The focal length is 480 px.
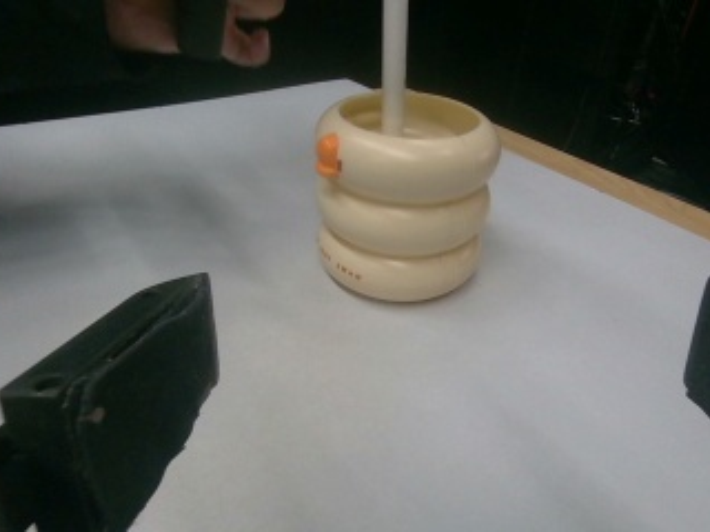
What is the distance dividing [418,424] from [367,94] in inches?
7.58

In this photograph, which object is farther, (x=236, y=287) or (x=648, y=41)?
(x=648, y=41)

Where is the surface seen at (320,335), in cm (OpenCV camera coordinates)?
(-1.8, 3.8, 26.3)

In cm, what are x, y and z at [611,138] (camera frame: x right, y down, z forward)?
(93.2, -46.5, 166.7)

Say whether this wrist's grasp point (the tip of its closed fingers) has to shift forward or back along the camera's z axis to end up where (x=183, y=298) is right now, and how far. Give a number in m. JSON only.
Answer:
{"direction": "back", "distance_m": 0.031}

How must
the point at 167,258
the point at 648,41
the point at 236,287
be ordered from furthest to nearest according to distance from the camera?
the point at 648,41, the point at 167,258, the point at 236,287

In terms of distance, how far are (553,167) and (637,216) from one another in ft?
0.451

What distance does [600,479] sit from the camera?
0.630 feet

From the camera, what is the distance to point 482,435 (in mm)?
210

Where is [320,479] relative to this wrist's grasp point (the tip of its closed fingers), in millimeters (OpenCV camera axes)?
(-33, 80, 85)

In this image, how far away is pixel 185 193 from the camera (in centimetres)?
39.2

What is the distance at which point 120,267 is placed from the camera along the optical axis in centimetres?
31.4

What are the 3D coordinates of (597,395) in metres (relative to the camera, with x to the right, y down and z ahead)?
(0.120, 0.064, 0.227)

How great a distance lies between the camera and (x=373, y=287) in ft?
0.887

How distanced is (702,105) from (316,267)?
6.158ft

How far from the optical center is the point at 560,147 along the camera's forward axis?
4.863 ft

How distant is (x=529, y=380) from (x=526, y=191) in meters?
0.218

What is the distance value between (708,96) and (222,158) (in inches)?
71.58

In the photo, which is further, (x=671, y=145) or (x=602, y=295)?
(x=671, y=145)

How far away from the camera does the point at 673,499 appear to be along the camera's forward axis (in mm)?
183

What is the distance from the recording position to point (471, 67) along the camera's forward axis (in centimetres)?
149.5

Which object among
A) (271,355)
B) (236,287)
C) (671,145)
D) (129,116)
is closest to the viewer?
(271,355)

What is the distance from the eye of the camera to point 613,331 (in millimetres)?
264

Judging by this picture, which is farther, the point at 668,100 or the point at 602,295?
the point at 668,100

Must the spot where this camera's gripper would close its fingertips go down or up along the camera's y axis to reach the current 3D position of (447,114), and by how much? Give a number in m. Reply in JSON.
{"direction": "up", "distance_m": 0.099}

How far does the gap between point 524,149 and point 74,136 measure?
461 millimetres

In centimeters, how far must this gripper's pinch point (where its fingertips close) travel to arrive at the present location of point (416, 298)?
16.3
